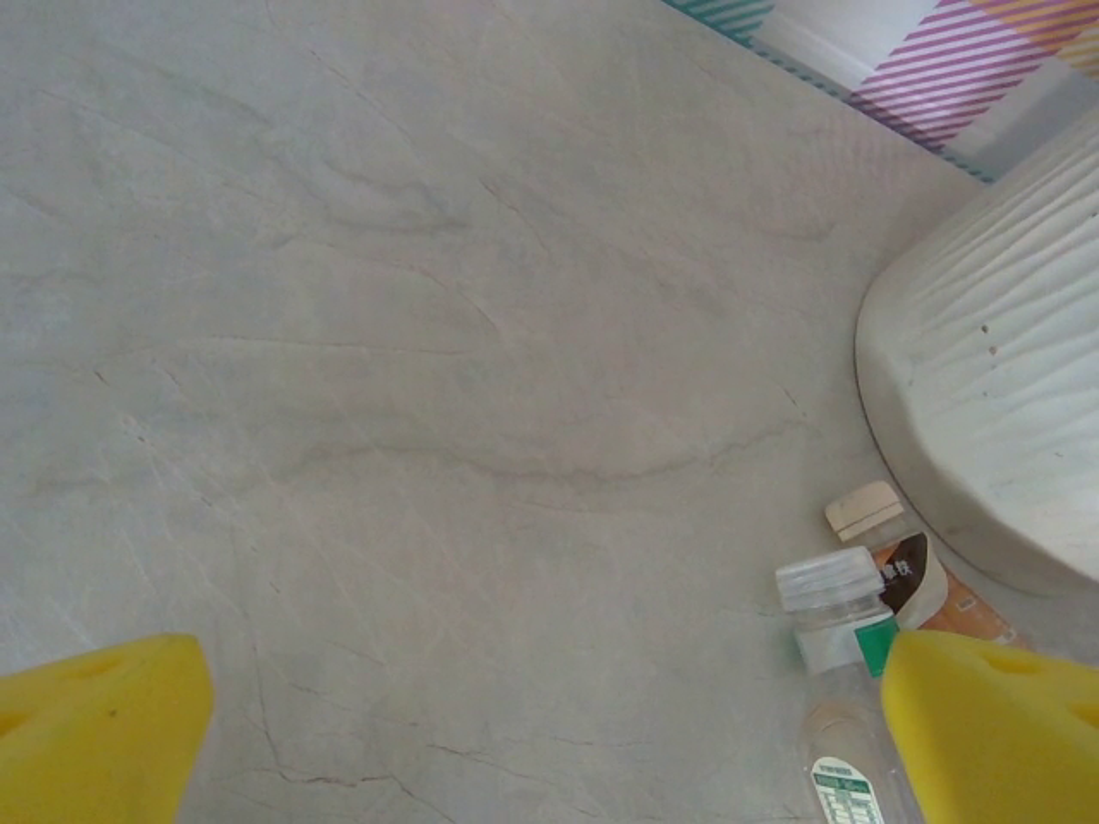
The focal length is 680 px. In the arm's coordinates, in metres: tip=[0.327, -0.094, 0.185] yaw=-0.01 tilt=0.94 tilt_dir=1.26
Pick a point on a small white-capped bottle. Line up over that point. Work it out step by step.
Small white-capped bottle: pixel (845, 627)
Going straight down, the gripper lands at: (361, 701)
Offset right in the image ≈ 0.179 m
Offset up in the image ≈ 0.027 m
Image right, in the arm's axes = (cos(yaw), sin(yaw)) = (cos(-0.01), sin(-0.01)) = (1.000, -0.010)
Image up, in the arm's axes = (-sin(yaw), cos(yaw)) = (0.010, 1.000)
Move = offset right · image right + offset up · image up = 0.179 · (1.000, -0.010) + 0.027 · (0.010, 1.000) = (0.179, 0.025) m
New position = tip + move = (0.327, -0.094) + (0.179, 0.025) = (0.506, -0.069) m
Distance to move = √(0.179² + 0.025²) = 0.181 m
Lined up already (within 0.02 m)? 0.181 ≥ 0.02, so no
